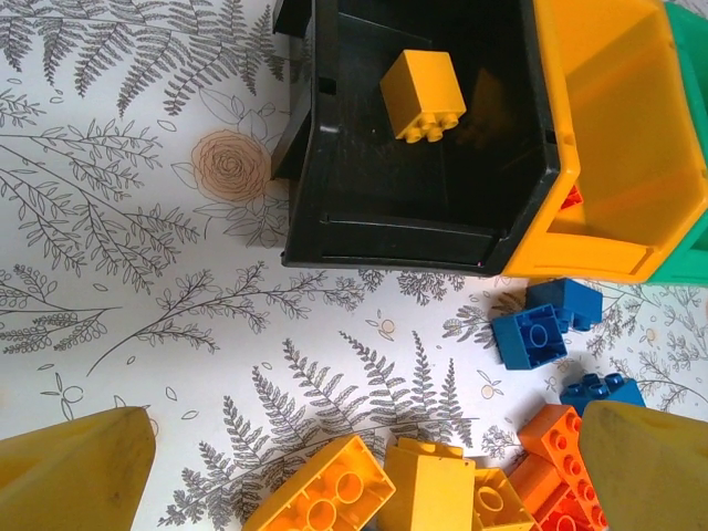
Someone who gets it right says the blue brick at <529, 340> is on which side of the gripper in the camera view, right or left? right
When the blue brick at <529, 340> is spotted after the small yellow-orange plastic brick at <422, 91> during a straight side-to-side glance across the photo, toward which side, left or right, is the glance moving? right
If this image were a map with north pointing down, which of the blue brick at <529, 340> or the small yellow-orange plastic brick at <422, 91> would lie further north? the blue brick
